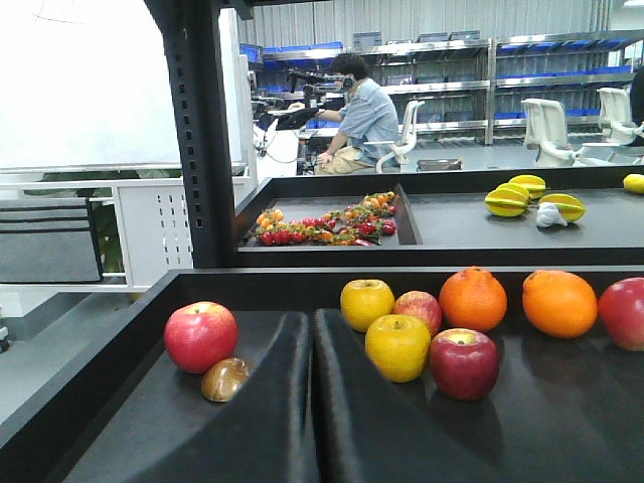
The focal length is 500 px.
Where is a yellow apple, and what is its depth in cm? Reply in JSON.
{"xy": [396, 341], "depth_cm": 60.9}
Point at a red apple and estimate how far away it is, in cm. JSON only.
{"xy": [202, 332], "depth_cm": 63.4}
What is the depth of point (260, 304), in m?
0.849
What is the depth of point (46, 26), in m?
1.720
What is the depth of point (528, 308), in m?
0.711
